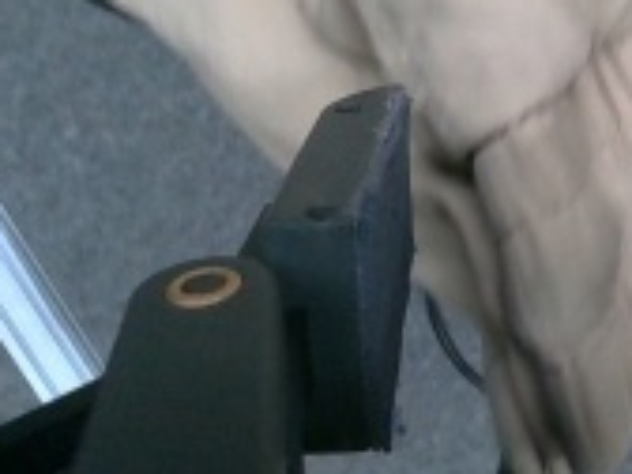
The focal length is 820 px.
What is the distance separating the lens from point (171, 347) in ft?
0.23

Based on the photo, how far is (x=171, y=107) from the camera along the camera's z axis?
0.92 meters

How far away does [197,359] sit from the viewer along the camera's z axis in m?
0.07

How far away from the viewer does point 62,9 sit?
92.9 centimetres

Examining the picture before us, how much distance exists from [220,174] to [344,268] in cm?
85.1

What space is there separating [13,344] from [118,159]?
251 millimetres

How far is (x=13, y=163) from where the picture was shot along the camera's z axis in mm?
985

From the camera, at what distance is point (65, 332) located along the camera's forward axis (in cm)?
100.8

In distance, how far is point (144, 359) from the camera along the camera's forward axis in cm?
7.0

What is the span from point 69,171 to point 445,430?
50.6 cm

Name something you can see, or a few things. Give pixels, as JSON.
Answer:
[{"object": "waistband", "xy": [558, 321]}]

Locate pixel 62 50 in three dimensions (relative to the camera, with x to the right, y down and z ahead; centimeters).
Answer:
(-26.0, -19.8, 93.9)

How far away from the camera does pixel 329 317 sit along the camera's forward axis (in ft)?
0.27

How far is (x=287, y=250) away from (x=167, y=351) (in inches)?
0.62

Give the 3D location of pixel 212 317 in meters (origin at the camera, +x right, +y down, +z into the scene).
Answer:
(-0.008, 0.007, 0.074)
